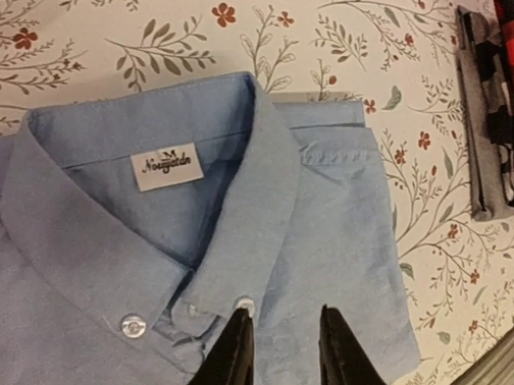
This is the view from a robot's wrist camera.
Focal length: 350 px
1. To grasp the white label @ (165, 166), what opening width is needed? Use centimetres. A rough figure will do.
About 2 centimetres across.
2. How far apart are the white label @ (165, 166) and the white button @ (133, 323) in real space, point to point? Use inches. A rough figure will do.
~3 inches
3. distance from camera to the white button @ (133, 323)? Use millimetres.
Around 140 millimetres.
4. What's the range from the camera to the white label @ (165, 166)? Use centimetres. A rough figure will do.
Around 16 centimetres.
